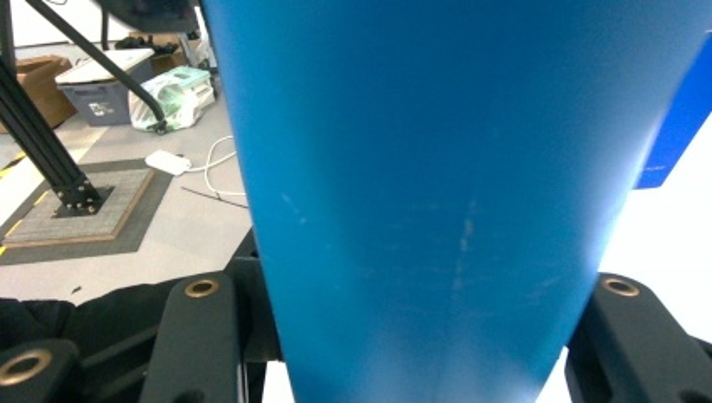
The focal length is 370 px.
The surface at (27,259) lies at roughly 4.2 ft from the camera.
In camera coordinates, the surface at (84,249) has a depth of 4.3 ft.
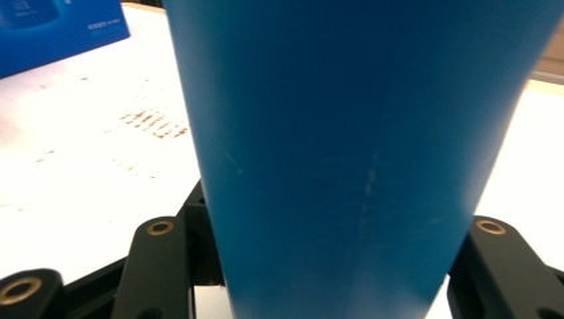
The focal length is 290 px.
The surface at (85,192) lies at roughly 0.7 ft from the camera.
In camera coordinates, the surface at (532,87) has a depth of 1.1 ft.
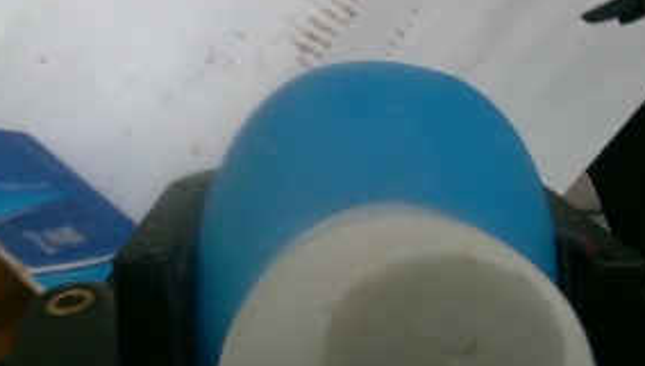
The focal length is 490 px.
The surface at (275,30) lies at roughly 1.3 ft from the camera.
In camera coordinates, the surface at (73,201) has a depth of 1.2 ft.
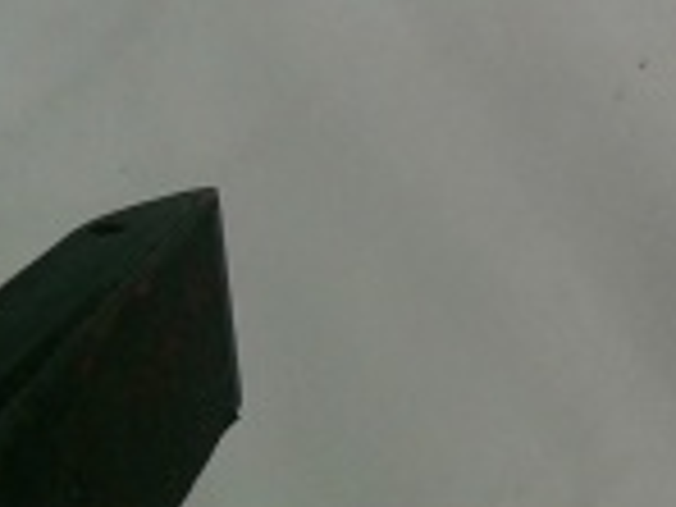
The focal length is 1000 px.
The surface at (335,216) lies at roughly 0.7 ft from the camera.
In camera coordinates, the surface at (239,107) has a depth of 0.7 ft.
